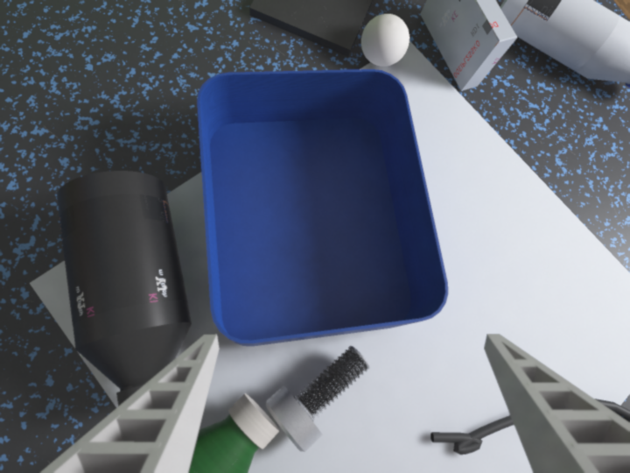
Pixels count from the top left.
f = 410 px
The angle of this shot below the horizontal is 72 degrees.
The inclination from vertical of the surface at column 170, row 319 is 41 degrees.
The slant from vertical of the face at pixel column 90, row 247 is 74 degrees.
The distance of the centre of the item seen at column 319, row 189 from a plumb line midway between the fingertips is 9.4 cm.
